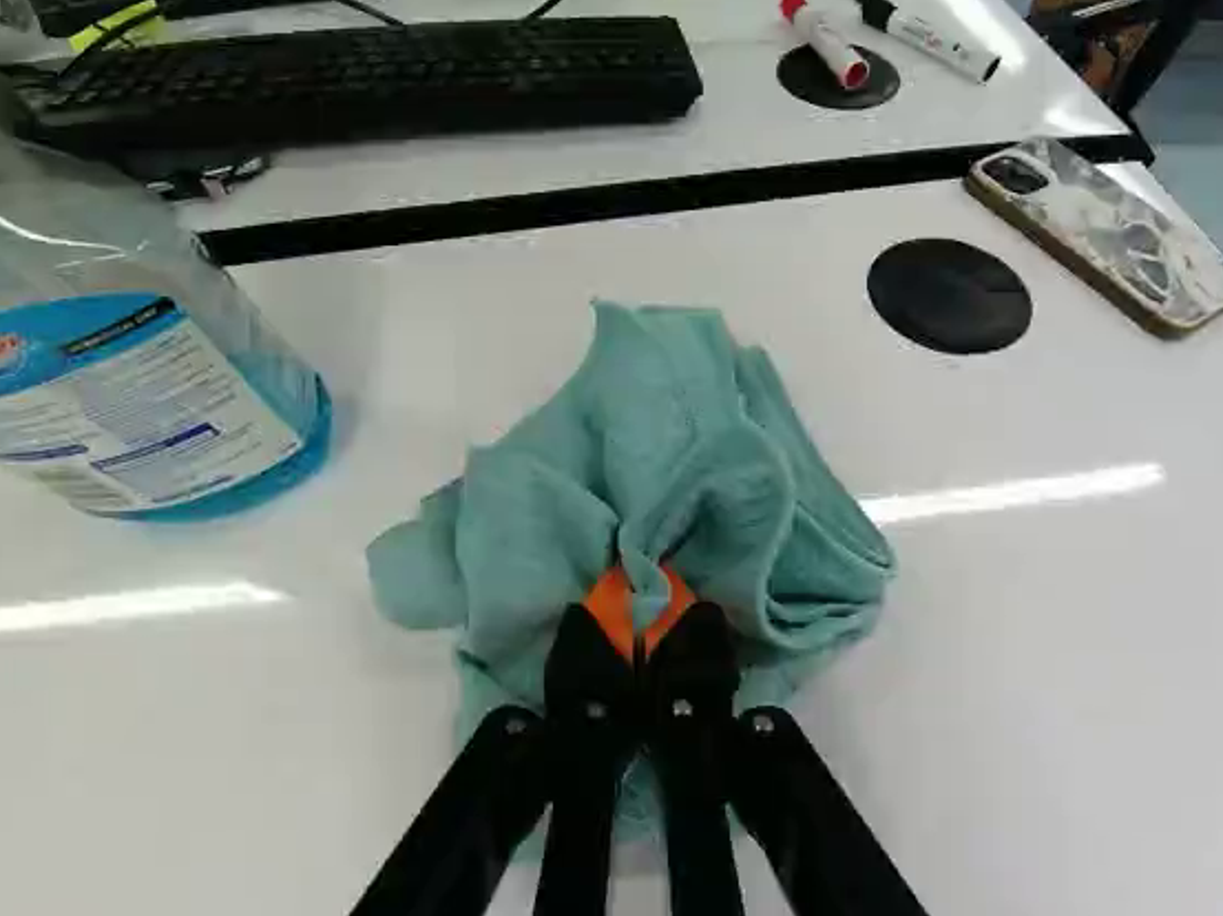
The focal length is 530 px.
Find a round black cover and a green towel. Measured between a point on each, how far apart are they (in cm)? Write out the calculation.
Round black cover: pixel (949, 293), depth ≈ 29.9 cm
Green towel: pixel (646, 423), depth ≈ 16.2 cm
Gap in the image plane ≈ 19.9 cm
Depth gap = 29.9 − 16.2 = 13.7 cm
Distance = √(gap in the image plane² + depth gap²) = √(19.9² + 13.7²) = 24.2 cm
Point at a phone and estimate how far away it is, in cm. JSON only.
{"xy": [1115, 235], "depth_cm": 30.7}
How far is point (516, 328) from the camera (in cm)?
29.2
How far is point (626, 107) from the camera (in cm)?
35.1
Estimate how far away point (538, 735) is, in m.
0.12
